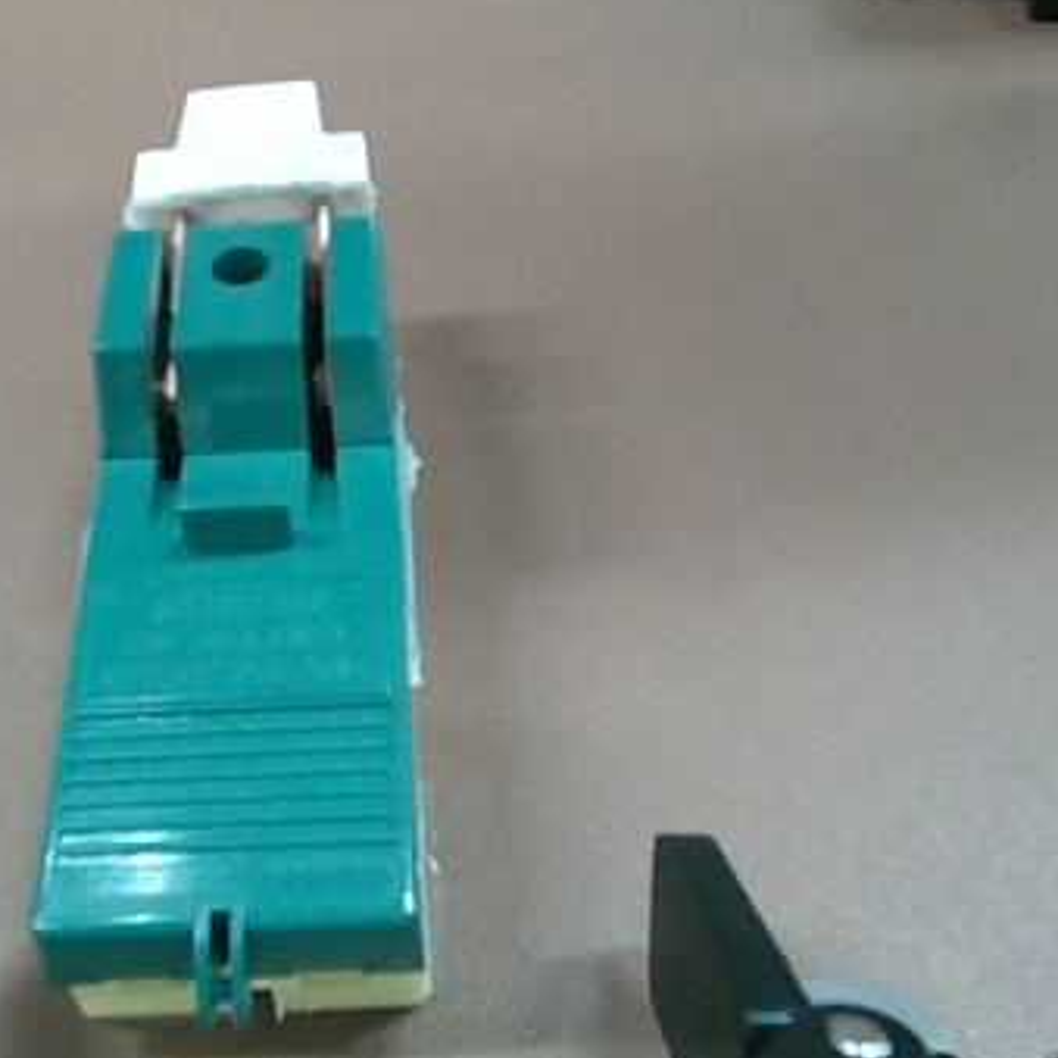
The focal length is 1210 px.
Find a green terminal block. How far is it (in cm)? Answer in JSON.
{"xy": [232, 834], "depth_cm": 13.8}
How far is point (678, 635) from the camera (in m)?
0.186
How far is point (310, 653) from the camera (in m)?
0.152
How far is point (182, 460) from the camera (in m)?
0.178
